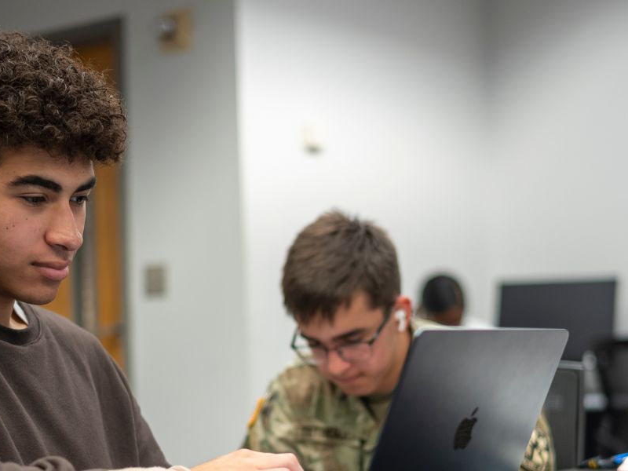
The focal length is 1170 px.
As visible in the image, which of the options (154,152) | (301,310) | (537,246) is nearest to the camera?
(301,310)

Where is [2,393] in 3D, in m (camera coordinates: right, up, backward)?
(-0.36, -0.18, -1.38)

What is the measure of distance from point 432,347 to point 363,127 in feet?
11.4

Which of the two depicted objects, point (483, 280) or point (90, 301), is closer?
point (90, 301)

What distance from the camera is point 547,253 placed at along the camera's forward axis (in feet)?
17.6

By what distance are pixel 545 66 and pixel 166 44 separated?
1.87m

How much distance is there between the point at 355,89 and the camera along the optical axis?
4.77m

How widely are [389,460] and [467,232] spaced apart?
408 centimetres

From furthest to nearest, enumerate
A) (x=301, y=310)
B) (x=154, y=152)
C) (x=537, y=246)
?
1. (x=537, y=246)
2. (x=154, y=152)
3. (x=301, y=310)

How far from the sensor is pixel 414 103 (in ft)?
16.7

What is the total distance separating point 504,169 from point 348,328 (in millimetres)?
3719

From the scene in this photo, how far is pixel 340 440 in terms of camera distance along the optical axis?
1.95 meters

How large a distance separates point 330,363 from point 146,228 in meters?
2.67

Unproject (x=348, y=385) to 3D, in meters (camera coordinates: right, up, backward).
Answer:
(0.06, -0.25, -1.95)

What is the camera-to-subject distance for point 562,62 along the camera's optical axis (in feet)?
17.4

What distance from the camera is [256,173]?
425 cm

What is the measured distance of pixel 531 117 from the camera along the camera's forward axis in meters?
5.42

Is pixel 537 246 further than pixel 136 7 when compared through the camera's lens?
Yes

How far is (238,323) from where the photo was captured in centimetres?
421

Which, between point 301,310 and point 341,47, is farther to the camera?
point 341,47

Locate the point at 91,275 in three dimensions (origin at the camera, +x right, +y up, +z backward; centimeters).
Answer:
(-88, -16, -468)

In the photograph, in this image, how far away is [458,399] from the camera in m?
1.44

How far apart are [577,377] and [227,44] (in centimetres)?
246
